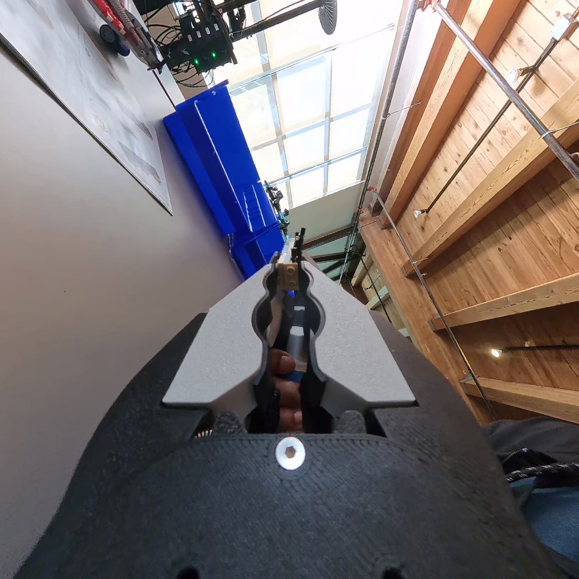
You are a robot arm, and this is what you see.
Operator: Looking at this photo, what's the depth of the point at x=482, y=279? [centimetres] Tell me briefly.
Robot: The estimated depth of the point at x=482, y=279 from the camera is 357.3 centimetres.
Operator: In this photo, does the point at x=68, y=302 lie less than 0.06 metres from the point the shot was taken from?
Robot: No.
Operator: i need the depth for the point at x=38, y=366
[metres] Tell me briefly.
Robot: From where the picture was taken, the point at x=38, y=366 is about 0.083 metres away.
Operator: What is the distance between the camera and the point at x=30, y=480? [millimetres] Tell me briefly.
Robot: Seen from the camera, the point at x=30, y=480 lies at a depth of 70 millimetres.
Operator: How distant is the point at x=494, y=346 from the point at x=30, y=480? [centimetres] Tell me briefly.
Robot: distance from the point at x=30, y=480 to the point at x=494, y=346 is roughly 506.2 centimetres
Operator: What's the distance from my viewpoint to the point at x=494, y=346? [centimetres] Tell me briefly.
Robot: From the viewpoint of this photo, the point at x=494, y=346 is 382.0 centimetres away.
